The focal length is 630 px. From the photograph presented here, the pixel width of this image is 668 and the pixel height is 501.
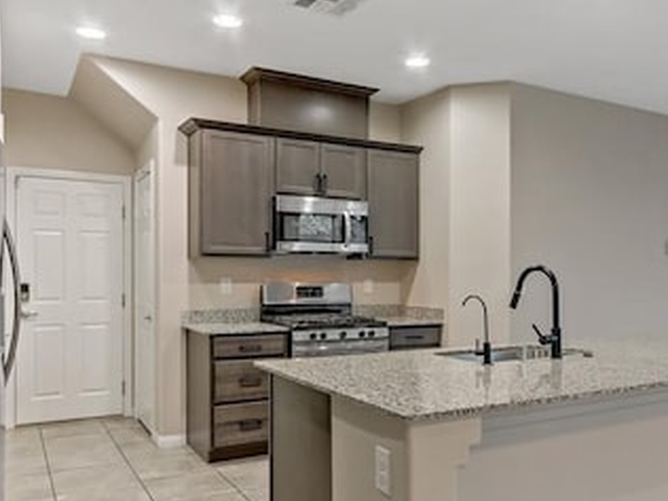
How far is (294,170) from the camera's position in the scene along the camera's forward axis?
4943 mm

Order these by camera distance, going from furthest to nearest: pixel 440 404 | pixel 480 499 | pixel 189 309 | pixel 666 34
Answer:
pixel 189 309 > pixel 666 34 > pixel 480 499 > pixel 440 404

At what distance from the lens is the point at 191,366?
4653mm

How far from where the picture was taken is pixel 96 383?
559 cm

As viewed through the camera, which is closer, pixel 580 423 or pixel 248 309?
pixel 580 423

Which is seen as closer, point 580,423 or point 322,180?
point 580,423

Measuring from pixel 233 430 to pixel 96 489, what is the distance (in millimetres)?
908

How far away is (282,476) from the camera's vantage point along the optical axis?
8.41 ft

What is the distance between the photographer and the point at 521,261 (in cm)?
491

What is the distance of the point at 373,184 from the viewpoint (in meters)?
5.25

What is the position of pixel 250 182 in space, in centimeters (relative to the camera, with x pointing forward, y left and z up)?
(477, 60, 49)

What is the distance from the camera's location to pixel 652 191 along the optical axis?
5645 mm

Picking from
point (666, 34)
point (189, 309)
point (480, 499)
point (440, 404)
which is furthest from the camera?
point (189, 309)

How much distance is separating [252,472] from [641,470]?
95.8 inches

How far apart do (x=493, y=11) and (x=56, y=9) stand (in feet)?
8.24

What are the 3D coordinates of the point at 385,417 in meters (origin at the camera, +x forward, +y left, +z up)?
(1.82, -0.16, -0.49)

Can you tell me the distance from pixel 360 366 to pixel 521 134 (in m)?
3.22

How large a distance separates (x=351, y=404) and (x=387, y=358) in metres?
0.75

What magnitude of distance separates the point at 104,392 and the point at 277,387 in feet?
11.7

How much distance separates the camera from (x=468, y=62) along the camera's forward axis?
4.53 metres

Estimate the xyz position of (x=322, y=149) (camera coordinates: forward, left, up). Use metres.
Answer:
(5.06, 0.08, 0.79)

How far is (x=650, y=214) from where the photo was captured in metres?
5.62

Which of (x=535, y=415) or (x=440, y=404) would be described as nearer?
(x=440, y=404)
